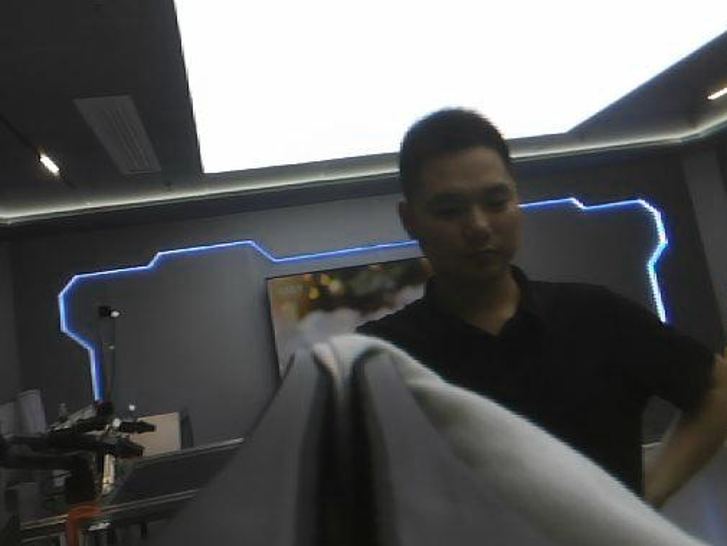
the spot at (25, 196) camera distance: 3.9 metres
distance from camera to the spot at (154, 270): 4.1 metres
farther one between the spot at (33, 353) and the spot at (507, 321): the spot at (33, 353)
